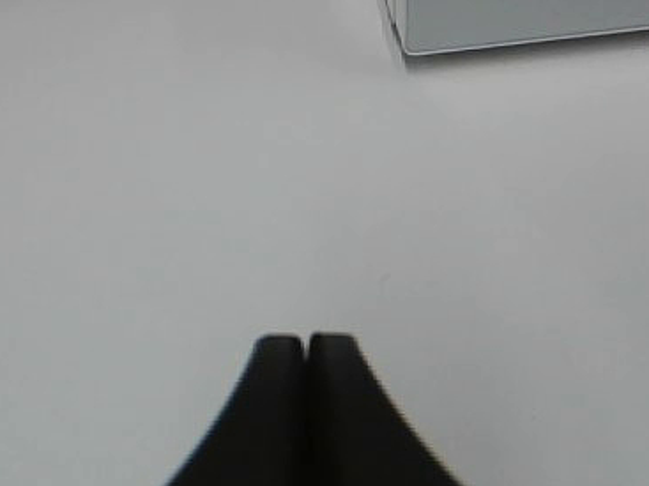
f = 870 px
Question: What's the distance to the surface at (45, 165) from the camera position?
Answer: 48.6 centimeters

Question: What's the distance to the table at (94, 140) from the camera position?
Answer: 49.6 centimeters

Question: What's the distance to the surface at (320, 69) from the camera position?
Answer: 52.2 centimeters

